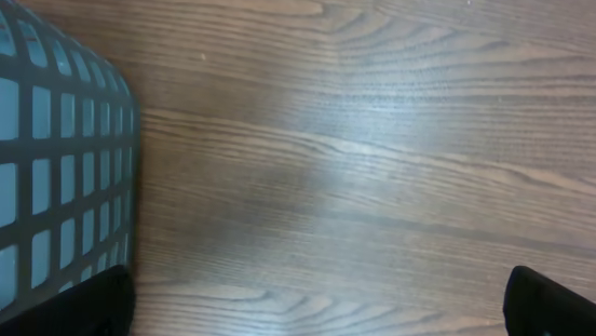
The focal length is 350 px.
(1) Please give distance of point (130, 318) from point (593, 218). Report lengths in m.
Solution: About 0.433 meters, straight-line.
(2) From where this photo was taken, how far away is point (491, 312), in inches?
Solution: Roughly 14.1 inches from the viewpoint.
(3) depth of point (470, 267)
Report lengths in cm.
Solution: 35.2 centimeters.
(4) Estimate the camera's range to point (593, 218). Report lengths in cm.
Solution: 34.8 centimeters, roughly.
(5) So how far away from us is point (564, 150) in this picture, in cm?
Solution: 34.1 centimeters, roughly.
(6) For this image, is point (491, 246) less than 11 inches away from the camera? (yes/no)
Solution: No.
